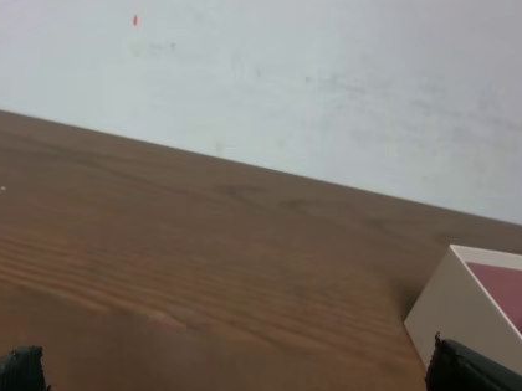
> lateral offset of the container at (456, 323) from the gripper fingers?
right: 16.7 cm
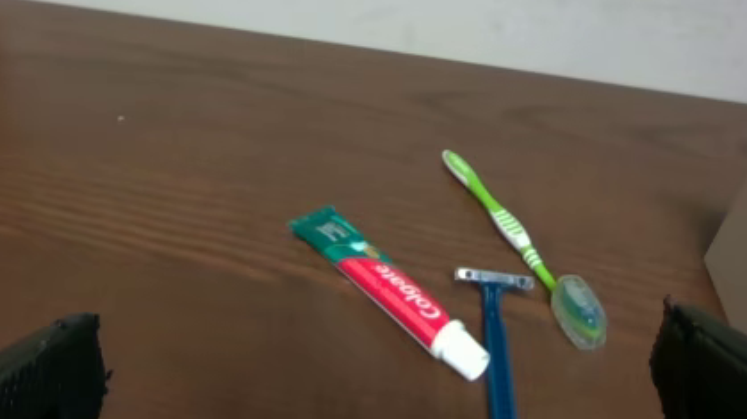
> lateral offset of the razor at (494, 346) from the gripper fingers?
right: 6.4 cm
